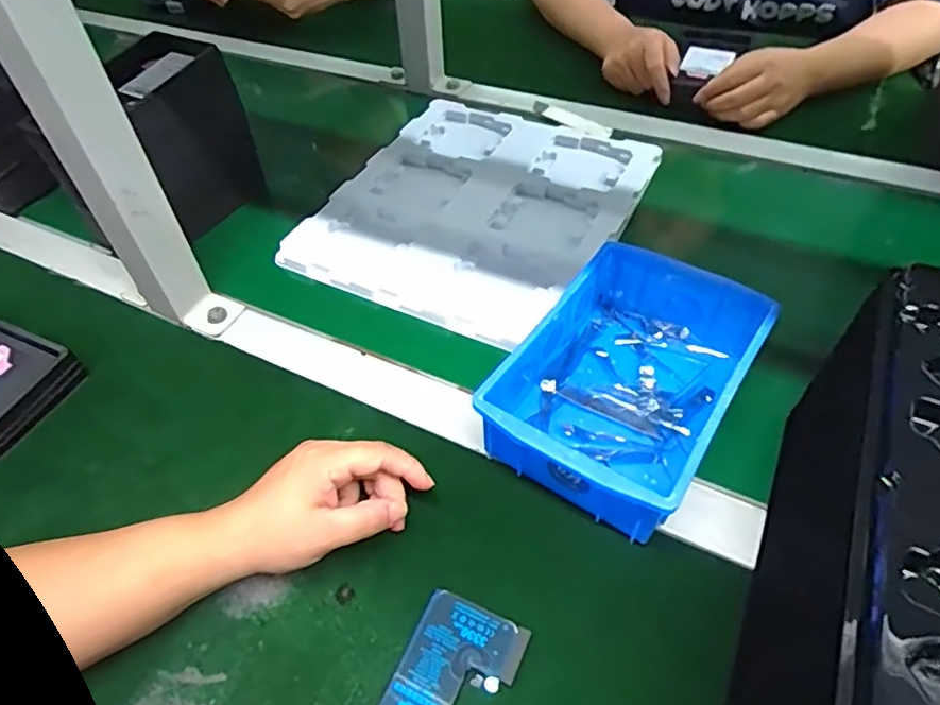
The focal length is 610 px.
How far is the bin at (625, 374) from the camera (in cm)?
42.0
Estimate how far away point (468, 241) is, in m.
0.600
